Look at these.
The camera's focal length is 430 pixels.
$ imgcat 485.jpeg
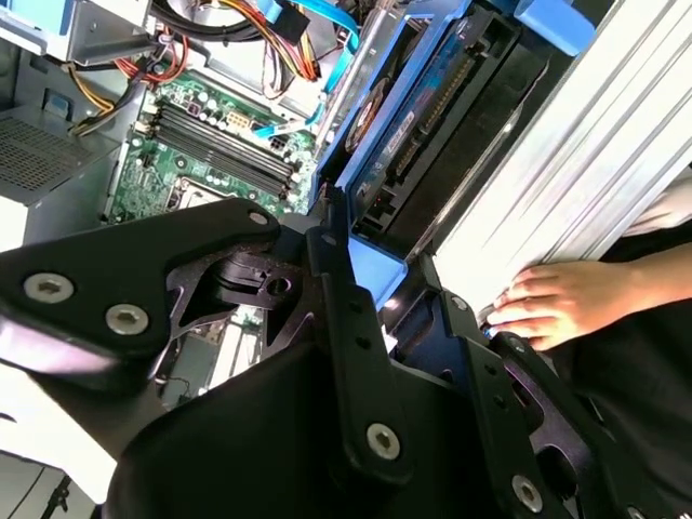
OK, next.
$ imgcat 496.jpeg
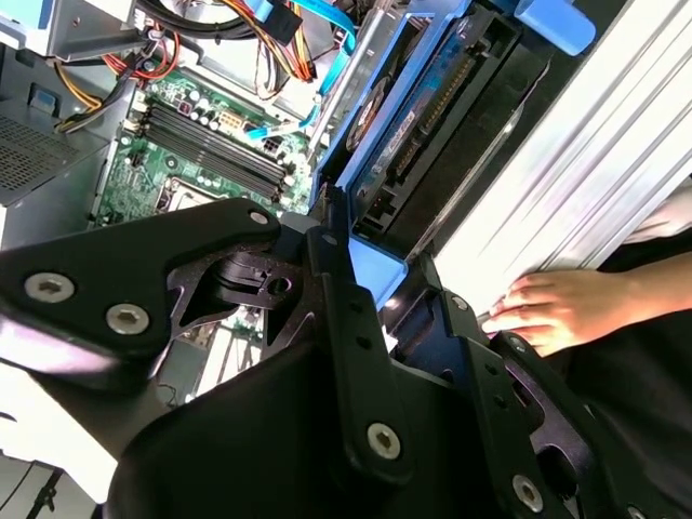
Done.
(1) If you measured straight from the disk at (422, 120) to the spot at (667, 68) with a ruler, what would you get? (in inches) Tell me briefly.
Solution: Around 16.0 inches.
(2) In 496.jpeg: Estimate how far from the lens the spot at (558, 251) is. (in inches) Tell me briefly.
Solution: Roughly 19.3 inches.
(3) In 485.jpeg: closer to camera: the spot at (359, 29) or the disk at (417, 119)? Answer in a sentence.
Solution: The disk at (417, 119) is nearer.
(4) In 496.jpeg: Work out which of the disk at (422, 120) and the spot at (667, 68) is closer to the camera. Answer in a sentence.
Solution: The disk at (422, 120) is closer to the camera.
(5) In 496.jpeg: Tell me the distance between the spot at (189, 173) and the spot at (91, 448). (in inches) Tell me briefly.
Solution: Somewhere around 15.3 inches.
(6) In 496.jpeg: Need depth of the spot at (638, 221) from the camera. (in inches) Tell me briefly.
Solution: Close to 18.6 inches.
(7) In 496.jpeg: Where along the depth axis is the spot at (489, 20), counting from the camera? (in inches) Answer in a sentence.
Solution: It's roughly 4.5 inches from the lens.
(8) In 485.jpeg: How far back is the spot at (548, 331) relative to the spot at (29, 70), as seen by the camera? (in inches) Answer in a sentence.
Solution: The spot at (548, 331) sits 4.1 inches further back.
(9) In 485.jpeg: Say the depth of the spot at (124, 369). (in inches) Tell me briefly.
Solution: Maybe 2.5 inches.
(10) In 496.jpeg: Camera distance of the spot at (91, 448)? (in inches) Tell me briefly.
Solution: Somewhere near 2.4 inches.
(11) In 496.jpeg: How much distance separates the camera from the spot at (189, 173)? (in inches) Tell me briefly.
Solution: Somewhere near 16.4 inches.
